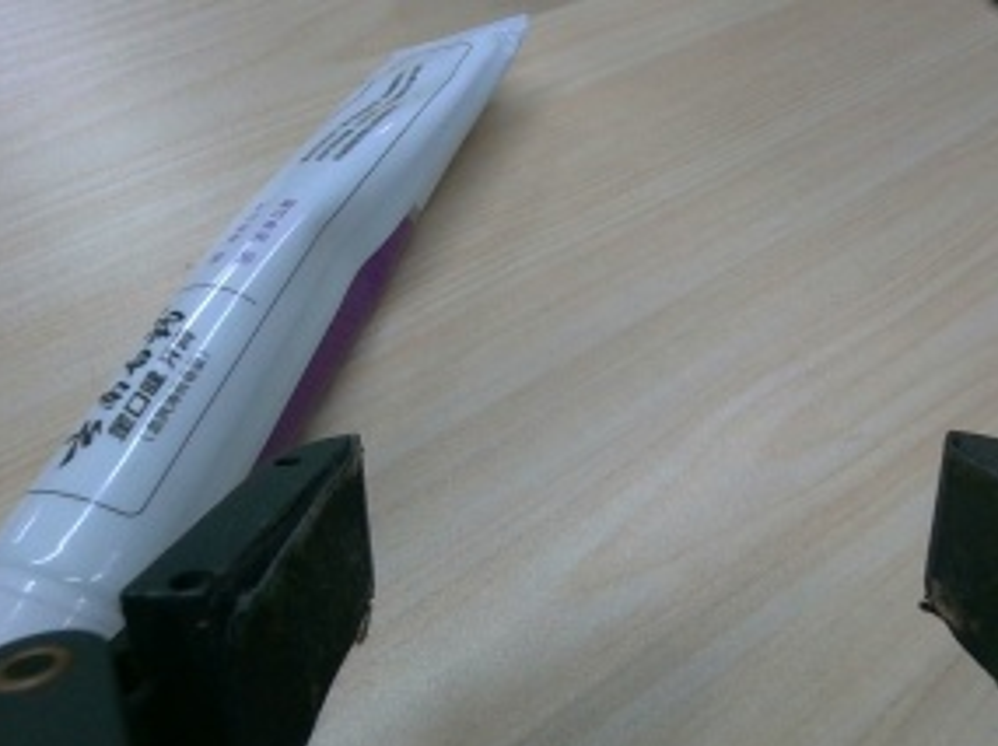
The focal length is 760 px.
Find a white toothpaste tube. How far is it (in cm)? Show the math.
Position in the image: (197, 411)
Edges: (155, 320), (295, 425)
Size in pixels = √((295 − 155)² + (425 − 320)²) = 175 px
Actual size ≈ 3.1 cm
Depth = focal length × actual size / size in pixels = 760 × 3.1 / 175 = 13.5 cm
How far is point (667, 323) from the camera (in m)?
0.176
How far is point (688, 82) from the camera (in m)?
0.230
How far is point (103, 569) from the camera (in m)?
0.109
